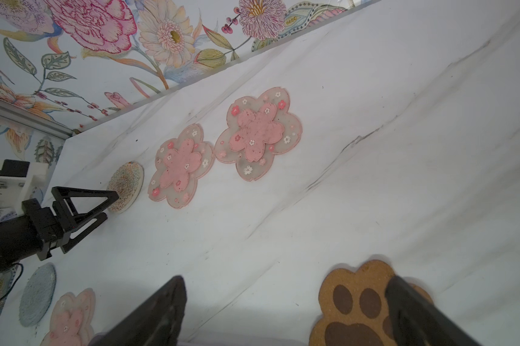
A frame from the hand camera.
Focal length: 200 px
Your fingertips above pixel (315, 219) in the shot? no
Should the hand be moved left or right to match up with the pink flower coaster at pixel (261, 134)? left
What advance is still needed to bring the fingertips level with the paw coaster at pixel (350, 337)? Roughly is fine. 5 cm
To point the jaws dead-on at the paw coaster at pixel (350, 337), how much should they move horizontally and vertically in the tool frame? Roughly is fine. 7 cm to the right / 14 cm down
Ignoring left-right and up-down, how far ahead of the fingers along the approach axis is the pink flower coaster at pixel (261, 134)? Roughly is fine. 25 cm
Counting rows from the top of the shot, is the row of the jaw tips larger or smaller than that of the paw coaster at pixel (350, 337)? smaller
